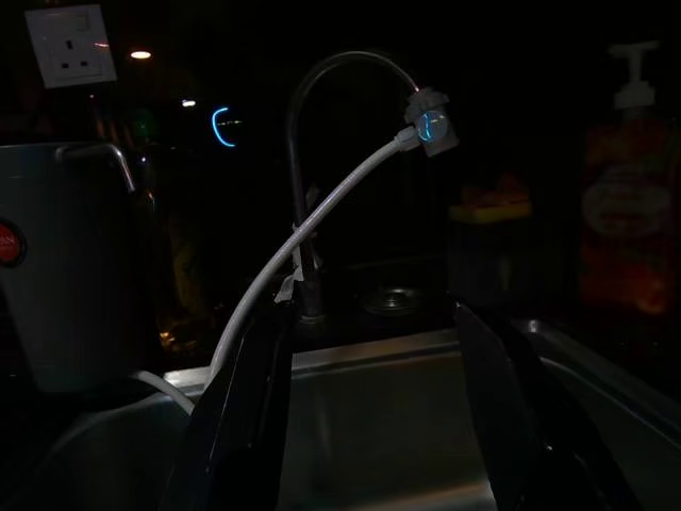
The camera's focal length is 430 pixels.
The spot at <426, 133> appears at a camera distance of thirty-nine centimetres.
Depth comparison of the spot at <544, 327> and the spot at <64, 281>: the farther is the spot at <544, 327>.
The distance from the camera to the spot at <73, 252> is thirty-nine centimetres.
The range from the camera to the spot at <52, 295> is thirty-nine centimetres.
